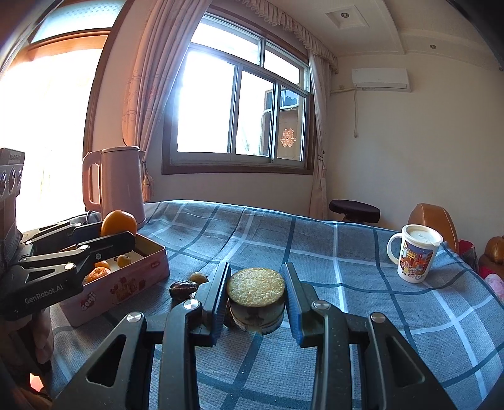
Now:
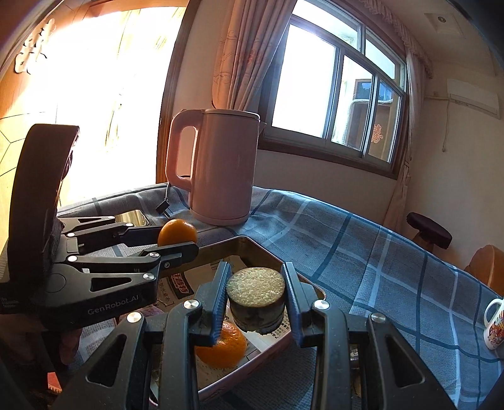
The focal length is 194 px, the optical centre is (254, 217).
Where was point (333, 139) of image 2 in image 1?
[238, 152]
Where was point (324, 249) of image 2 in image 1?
[195, 233]
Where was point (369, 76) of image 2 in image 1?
[271, 86]
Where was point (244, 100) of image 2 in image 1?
[148, 133]
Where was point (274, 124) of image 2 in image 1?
[179, 149]
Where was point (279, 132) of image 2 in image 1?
[185, 155]
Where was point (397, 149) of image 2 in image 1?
[308, 146]
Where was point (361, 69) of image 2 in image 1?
[261, 81]
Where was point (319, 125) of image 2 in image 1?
[223, 141]
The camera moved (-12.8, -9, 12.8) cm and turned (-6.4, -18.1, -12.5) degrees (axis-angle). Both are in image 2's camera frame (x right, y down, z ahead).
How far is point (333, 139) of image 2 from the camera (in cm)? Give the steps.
In image 1: (238, 152)
Lens distortion: too large to triangulate
Depth by eye ≈ 140.2 cm
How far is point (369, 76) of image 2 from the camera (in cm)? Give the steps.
In image 1: (271, 86)
Lens distortion: too large to triangulate
Depth by eye ≈ 121.5 cm
